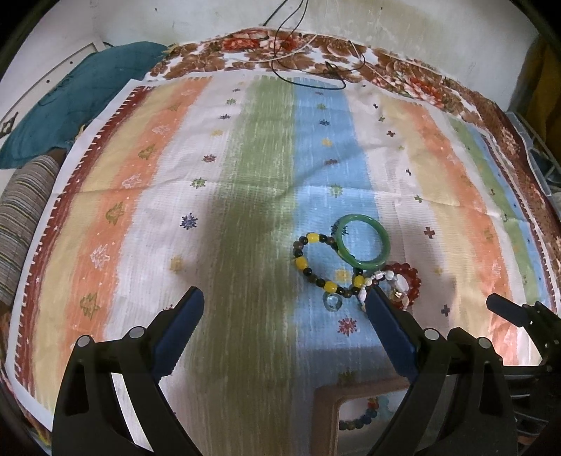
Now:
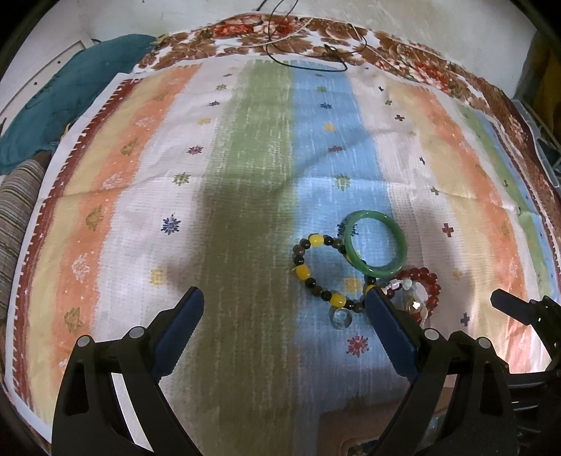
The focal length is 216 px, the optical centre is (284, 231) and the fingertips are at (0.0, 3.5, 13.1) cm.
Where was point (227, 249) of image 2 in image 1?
[238, 242]
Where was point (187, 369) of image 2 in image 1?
[200, 343]
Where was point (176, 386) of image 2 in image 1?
[189, 358]
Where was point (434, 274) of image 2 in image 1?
[415, 269]
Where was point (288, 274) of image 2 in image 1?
[289, 264]
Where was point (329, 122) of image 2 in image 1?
[327, 138]
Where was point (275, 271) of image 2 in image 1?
[278, 261]
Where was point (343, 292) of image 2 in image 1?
[334, 281]
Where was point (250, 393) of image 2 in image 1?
[255, 364]
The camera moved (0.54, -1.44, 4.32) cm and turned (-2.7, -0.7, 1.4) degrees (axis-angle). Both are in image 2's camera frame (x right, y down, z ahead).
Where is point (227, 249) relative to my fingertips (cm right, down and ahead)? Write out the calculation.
Match in image 1: (238, 242)
Lens distortion: small
Without the rotation = (238, 242) rotated by (2.7, 0.7, -1.4) degrees = (241, 233)
Shift in y = 233 - 249 = -16 px
Pixels from centre = 233 - 231 = 2 px
Depth = (focal length * move down - pixels from centre * move ahead) / shift = (216 * (-1.44) - 2 * 4.32) / (-16) = (-311.04 - 8.64) / (-16) = -319.68 / (-16) = 20.0 cm
Right of the camera = (x - centre x) * depth / focal length = (227 - 284) * 20.0 / 216 = -5.3 cm
Down from the camera = (y - centre y) * depth / focal length = (249 - 231) * 20.0 / 216 = 1.7 cm
From the fingertips = (right, down, depth) - fingertips = (-5.3, 1.7, 20.0) - (0.0, 3.5, 13.1) = (-5.3, -1.8, 6.9) cm
Between the fingers? no
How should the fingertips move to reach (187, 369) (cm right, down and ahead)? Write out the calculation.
Match in image 1: (200, 343)
Lens distortion: too large to triangulate
Depth: about 14.5 cm
Right of the camera: about -8.4 cm
Down from the camera: about 12.0 cm
From the fingertips = (right, down, depth) - fingertips = (-8.4, 12.0, 14.5) - (0.0, 3.5, 13.1) = (-8.4, 8.5, 1.4) cm
Between the fingers? no
